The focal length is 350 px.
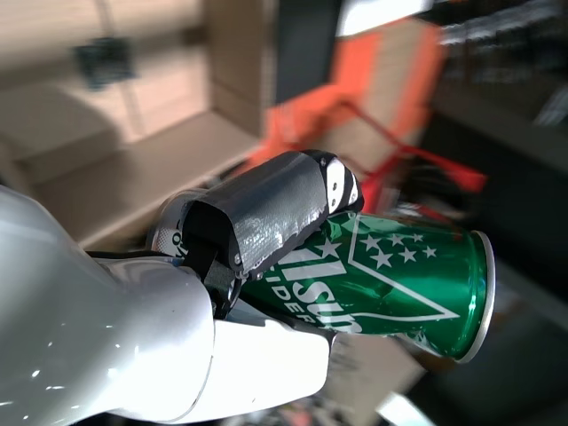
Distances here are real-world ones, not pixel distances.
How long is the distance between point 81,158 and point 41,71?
89mm

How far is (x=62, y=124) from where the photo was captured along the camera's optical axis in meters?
0.314

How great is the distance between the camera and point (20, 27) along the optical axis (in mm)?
255

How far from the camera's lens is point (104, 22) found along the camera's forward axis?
0.952 feet

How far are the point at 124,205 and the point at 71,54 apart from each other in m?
0.132

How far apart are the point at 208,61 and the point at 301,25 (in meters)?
0.165

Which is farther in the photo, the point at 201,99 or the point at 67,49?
the point at 201,99

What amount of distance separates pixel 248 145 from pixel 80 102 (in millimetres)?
167

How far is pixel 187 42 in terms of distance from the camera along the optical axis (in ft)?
1.166

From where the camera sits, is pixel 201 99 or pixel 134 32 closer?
pixel 134 32

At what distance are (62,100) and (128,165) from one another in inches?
3.11

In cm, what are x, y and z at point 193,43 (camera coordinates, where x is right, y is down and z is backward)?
(-9.6, -17.8, -36.0)

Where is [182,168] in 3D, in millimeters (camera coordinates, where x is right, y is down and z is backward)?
(-106, -48, -358)

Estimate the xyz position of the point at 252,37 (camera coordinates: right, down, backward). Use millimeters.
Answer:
(-29, -157, -308)

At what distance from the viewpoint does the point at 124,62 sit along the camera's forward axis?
0.322 m

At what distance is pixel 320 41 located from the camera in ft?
1.682

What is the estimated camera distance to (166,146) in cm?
37.5

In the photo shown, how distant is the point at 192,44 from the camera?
361 mm

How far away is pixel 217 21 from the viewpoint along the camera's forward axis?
32.9cm

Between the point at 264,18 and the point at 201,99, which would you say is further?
the point at 201,99
